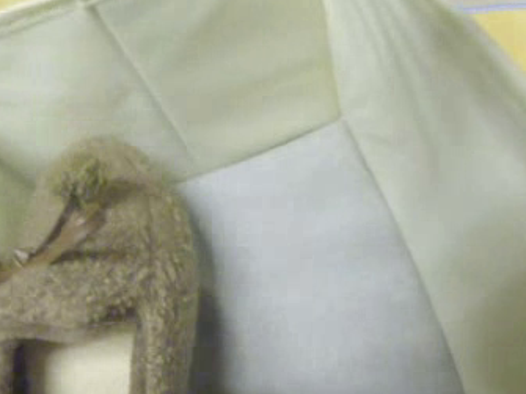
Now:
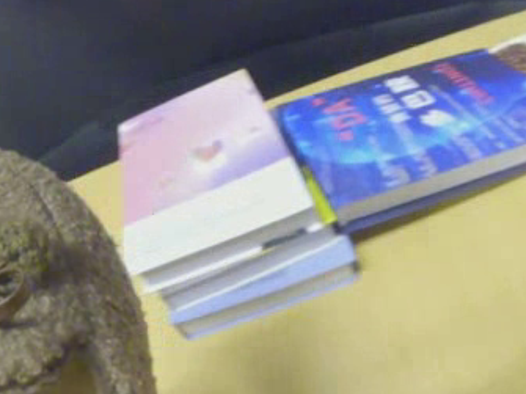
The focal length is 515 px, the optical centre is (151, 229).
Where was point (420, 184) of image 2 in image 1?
out of view
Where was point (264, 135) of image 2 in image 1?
out of view
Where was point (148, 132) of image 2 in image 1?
out of view
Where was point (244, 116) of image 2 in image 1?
out of view
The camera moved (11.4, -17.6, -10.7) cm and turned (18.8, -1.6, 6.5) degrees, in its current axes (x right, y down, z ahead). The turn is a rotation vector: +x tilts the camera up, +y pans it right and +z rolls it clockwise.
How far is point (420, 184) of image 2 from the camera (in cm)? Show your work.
Match in image 1: out of view, so can't triangulate
Depth by eye ≈ 38.3 cm
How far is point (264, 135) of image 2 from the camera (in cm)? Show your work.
Match in image 1: out of view, so can't triangulate
Depth by eye ≈ 45.3 cm
